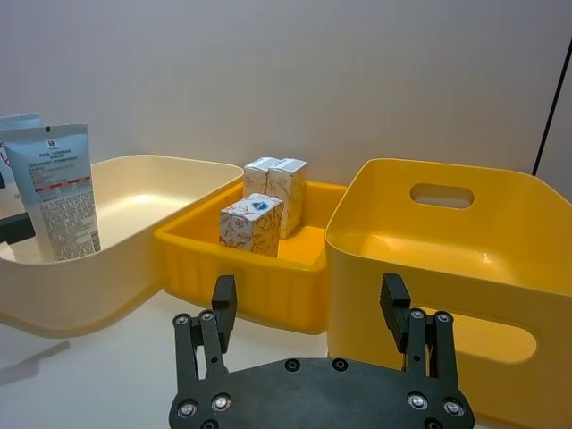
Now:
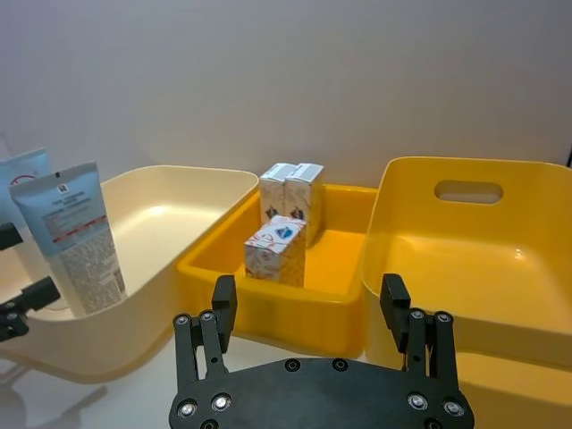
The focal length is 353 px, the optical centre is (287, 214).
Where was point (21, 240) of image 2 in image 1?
[3, 186]
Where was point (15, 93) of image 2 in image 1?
[16, 75]
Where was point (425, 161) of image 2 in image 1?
[403, 163]
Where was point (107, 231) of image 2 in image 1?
[90, 192]
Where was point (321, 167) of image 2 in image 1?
[304, 163]
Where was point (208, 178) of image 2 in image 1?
[196, 169]
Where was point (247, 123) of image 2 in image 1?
[237, 118]
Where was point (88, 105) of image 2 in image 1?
[87, 92]
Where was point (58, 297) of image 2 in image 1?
[32, 236]
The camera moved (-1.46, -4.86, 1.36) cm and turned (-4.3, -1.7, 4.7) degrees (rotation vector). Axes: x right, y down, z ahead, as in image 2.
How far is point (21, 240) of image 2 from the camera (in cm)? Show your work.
Match in image 1: (3, 186)
Lens distortion: small
Without the rotation = (3, 186) rotated by (4.3, 1.7, -4.7) degrees = (16, 183)
Parallax in y = 183 − 240 = -57 px
Pixels from centre = 183 − 214 = -31 px
Depth = (focal length × move down − pixels from centre × move ahead) / parallax = (353 × (-4.86) − (-31) × 1.36) / (-57) = (-1715.58 − (-42.16)) / (-57) = -1673.42 / (-57) = 29.4 cm
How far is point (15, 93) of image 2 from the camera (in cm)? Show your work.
Match in image 1: (16, 75)
Lens distortion: small
Without the rotation = (16, 75) rotated by (4.3, 1.7, -4.7) degrees = (13, 70)
Parallax in y = 70 − 93 = -23 px
Pixels from centre = 70 − 214 = -144 px
Depth = (focal length × move down − pixels from centre × move ahead) / parallax = (353 × (-4.86) − (-144) × 1.36) / (-23) = (-1715.58 − (-195.84)) / (-23) = -1519.74 / (-23) = 66.1 cm
